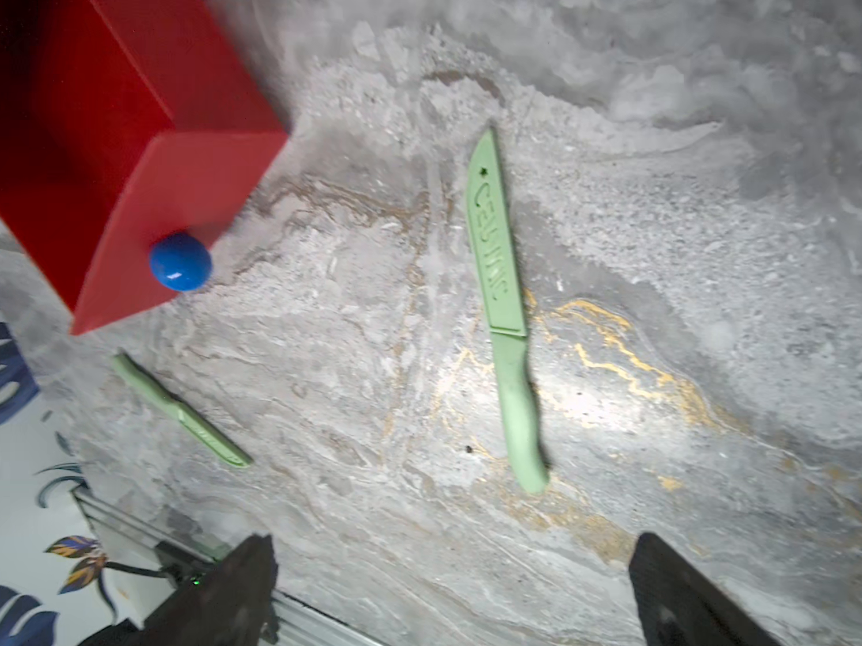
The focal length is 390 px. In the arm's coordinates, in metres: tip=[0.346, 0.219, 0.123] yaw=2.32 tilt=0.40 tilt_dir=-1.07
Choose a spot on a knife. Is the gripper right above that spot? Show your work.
Knife: pixel (488, 226)
Going straight down, the gripper lands at: (546, 363)
Gap right in the image ≈ -0.030 m
Gap up in the image ≈ 0.062 m
Image right, in the arm's axes = (cos(yaw), sin(yaw)) = (cos(2.32), sin(2.32)) = (-0.681, 0.732)
Image up, in the arm's axes = (-sin(yaw), cos(yaw)) = (-0.732, -0.681)
Move = gap right · image right + gap up · image up = -0.030 · (-0.681, 0.732) + 0.062 · (-0.732, -0.681) = (-0.025, -0.064) m
Target = tip + move = (0.346, 0.219) + (-0.025, -0.064) = (0.321, 0.155) m
Length of the move = √((-0.025)² + (-0.064)²) = 0.069 m
Lined up (within 0.02 m)? 0.069 ≥ 0.02, so no
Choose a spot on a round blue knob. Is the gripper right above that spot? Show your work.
Round blue knob: pixel (177, 255)
Going straight down, the gripper lands at: (546, 363)
Gap right in the image ≈ -0.200 m
Gap up in the image ≈ 0.044 m
Image right, in the arm's axes = (cos(yaw), sin(yaw)) = (cos(2.32), sin(2.32)) = (-0.681, 0.732)
Image up, in the arm's axes = (-sin(yaw), cos(yaw)) = (-0.732, -0.681)
Move = gap right · image right + gap up · image up = -0.200 · (-0.681, 0.732) + 0.044 · (-0.732, -0.681) = (0.104, -0.176) m
Target = tip + move = (0.346, 0.219) + (0.104, -0.176) = (0.450, 0.043) m
Length of the move = √(0.104² + (-0.176)²) = 0.204 m
Lined up (within 0.02 m)? 0.204 ≥ 0.02, so no
